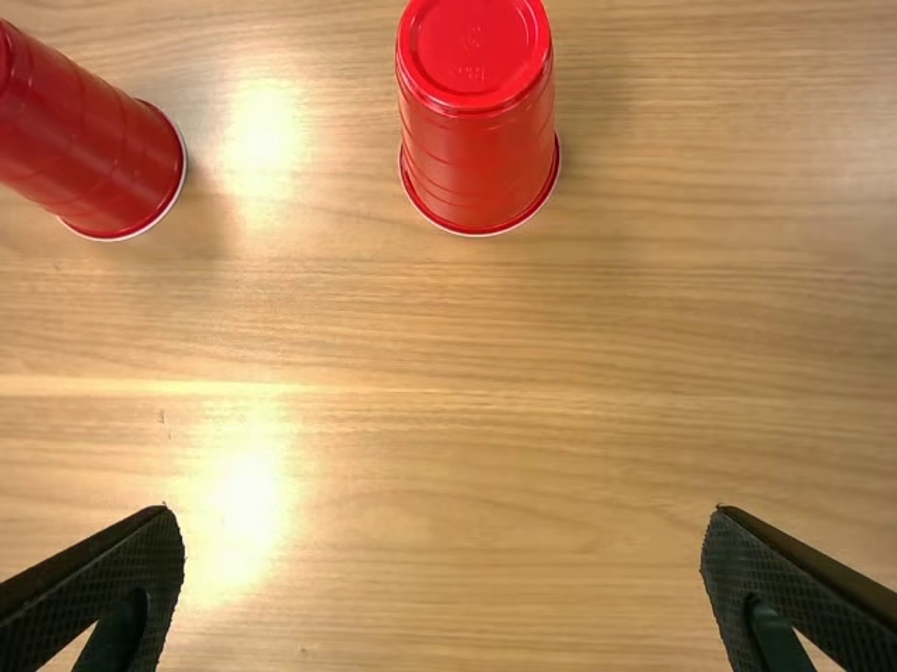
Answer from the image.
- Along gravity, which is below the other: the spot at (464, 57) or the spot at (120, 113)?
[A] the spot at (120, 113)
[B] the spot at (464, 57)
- [A] the spot at (120, 113)
